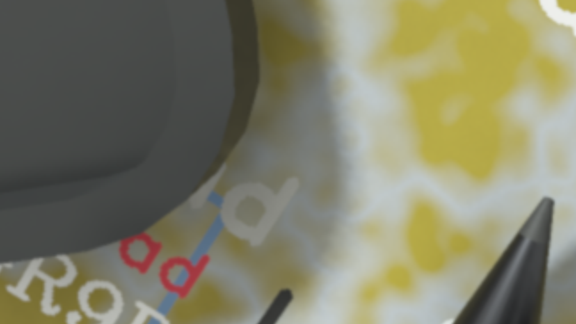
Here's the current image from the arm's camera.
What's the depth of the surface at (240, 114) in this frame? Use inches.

4in

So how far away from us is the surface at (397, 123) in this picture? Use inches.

4in

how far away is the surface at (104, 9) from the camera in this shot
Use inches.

5in

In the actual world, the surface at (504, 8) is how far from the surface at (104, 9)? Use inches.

2in

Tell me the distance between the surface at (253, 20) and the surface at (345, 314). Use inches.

2in

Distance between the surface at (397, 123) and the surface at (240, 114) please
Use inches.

1in

